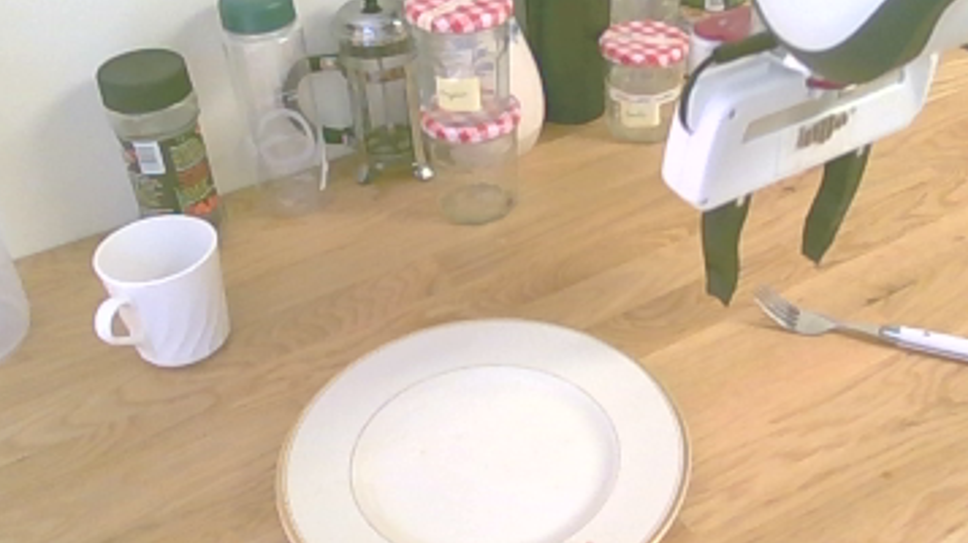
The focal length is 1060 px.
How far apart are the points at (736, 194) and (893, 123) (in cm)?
13.3
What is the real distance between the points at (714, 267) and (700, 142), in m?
0.127
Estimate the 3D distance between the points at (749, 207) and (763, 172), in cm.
3.1
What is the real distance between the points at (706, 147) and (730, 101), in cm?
2.9
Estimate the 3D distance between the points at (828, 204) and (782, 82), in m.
0.147
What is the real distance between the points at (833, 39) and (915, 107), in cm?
26.5
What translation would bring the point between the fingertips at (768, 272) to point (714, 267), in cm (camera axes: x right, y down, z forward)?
-4.2, -0.3, -3.7
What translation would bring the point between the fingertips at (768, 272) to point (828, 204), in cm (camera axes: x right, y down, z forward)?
3.8, -4.6, -1.2
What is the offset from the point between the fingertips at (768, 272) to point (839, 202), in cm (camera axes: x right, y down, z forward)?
4.4, -4.7, -1.8
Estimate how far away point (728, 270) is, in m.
0.678
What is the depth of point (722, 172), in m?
0.606
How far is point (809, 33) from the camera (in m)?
0.453
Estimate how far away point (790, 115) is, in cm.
61.9
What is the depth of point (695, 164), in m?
0.595
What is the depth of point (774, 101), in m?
0.599
